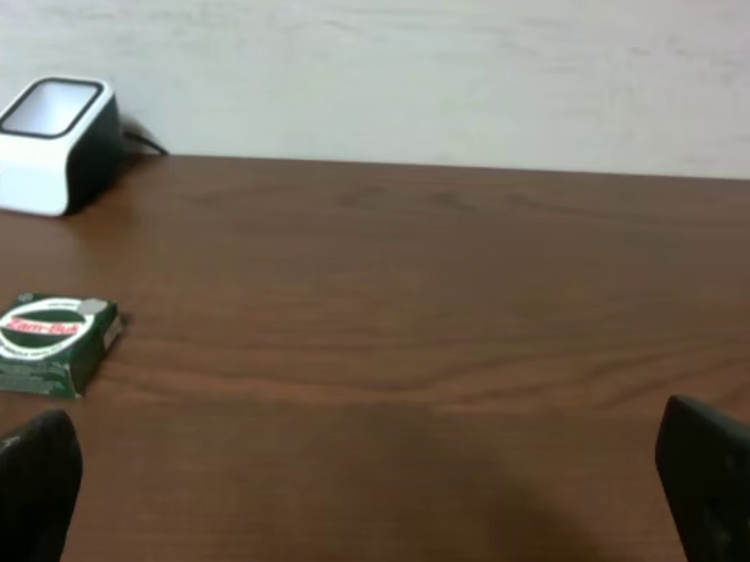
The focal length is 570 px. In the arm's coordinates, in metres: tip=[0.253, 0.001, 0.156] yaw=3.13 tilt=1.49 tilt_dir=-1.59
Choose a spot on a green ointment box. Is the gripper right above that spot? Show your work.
Green ointment box: pixel (37, 355)
Going straight down, the gripper lands: below the picture
Offset right in the picture ≈ -0.171 m
Offset up in the picture ≈ 0.177 m
Picture right, in the arm's axes = (cos(yaw), sin(yaw)) = (cos(3.13), sin(3.13)) = (-1.000, 0.012)
Picture up, in the arm's axes = (-sin(yaw), cos(yaw)) = (-0.012, -1.000)
Move = offset right × picture right + offset up × picture up = -0.171 × (-1.000, 0.012) + 0.177 × (-0.012, -1.000) = (0.169, -0.179) m
Target = tip + move = (0.253, 0.001) + (0.169, -0.179) = (0.422, -0.178) m
Distance to move = √(0.169² + (-0.179)²) = 0.246 m
Lined up (within 0.02 m)? 0.246 ≥ 0.02, so no
